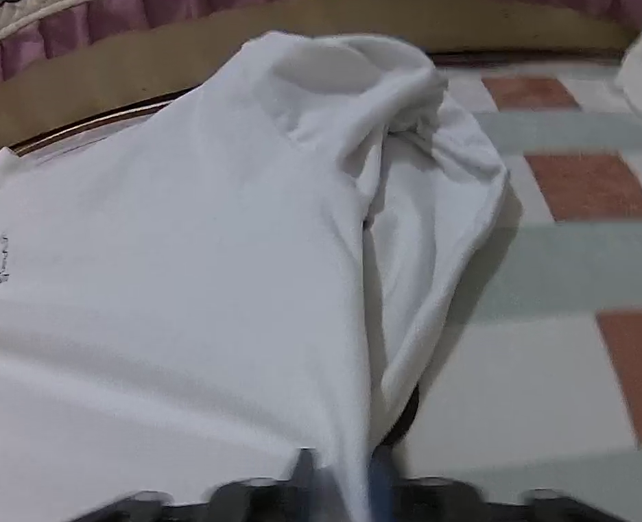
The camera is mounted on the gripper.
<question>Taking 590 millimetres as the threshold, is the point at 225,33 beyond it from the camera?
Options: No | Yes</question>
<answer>No</answer>
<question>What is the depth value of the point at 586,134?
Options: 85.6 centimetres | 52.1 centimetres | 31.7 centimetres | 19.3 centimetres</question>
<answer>31.7 centimetres</answer>
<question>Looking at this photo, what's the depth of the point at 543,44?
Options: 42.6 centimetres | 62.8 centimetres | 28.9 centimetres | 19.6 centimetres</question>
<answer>42.6 centimetres</answer>
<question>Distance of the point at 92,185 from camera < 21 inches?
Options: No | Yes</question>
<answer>Yes</answer>
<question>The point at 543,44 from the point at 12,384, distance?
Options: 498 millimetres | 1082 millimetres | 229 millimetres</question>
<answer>498 millimetres</answer>
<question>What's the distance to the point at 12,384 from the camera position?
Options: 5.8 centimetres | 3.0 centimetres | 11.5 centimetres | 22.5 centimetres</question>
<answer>22.5 centimetres</answer>
